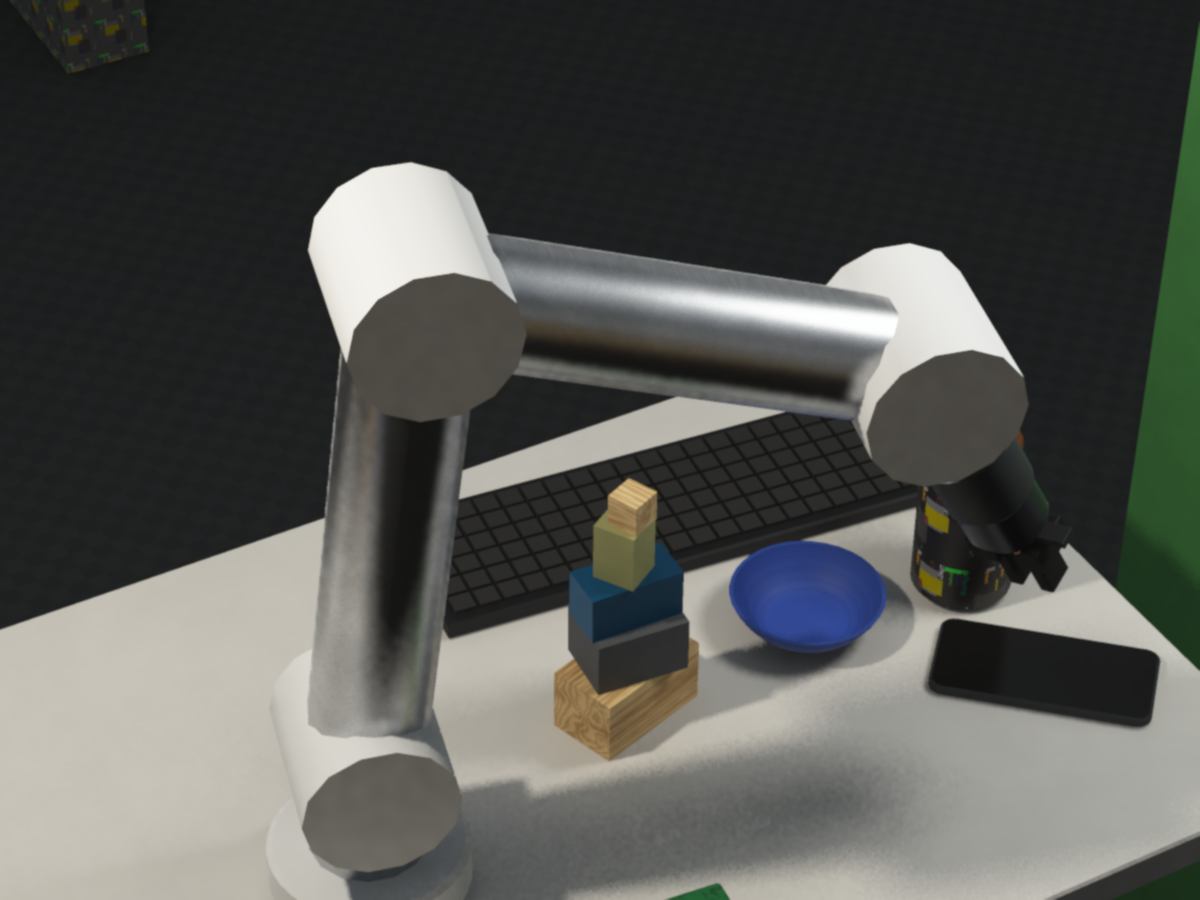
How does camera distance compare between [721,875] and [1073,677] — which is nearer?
[721,875]

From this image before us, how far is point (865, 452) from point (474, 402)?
2.214ft

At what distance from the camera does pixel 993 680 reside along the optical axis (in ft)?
7.352

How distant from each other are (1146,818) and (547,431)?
176.2 centimetres

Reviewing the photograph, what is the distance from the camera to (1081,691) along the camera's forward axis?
2.233 meters

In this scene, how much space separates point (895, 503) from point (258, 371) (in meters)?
1.671

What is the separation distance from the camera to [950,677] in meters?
2.243

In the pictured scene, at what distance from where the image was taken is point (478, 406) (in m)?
3.873

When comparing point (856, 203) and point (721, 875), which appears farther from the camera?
point (856, 203)

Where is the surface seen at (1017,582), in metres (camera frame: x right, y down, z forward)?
(0.274, 0.087, 2.094)

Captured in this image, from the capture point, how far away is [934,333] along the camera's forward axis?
1886 mm

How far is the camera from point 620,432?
246.6 cm

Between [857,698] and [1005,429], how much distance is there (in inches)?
14.66

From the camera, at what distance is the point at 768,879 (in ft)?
6.898

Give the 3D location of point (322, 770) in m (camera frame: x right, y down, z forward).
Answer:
(-0.171, 0.198, 1.967)

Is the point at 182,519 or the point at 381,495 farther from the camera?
the point at 182,519

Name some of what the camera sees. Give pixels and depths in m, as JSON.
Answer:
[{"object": "bowl", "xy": [807, 595], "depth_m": 2.315}, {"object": "cube", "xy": [632, 507], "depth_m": 2.090}]

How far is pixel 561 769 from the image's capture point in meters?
2.180
